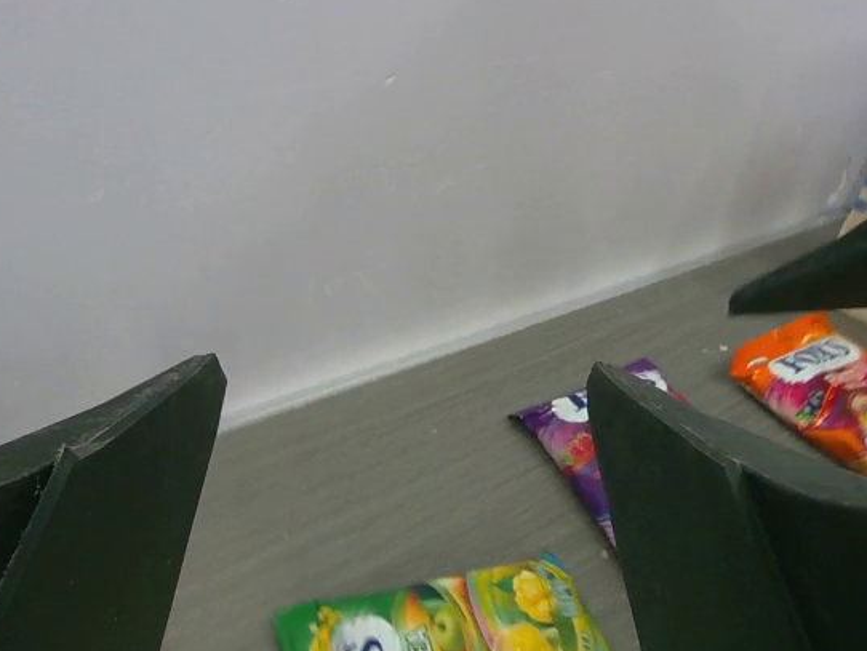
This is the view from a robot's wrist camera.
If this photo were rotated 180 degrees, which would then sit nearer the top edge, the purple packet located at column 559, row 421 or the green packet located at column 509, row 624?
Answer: the green packet
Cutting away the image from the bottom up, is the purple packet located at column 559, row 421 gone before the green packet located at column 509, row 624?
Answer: no
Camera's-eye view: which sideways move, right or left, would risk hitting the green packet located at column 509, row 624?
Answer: right
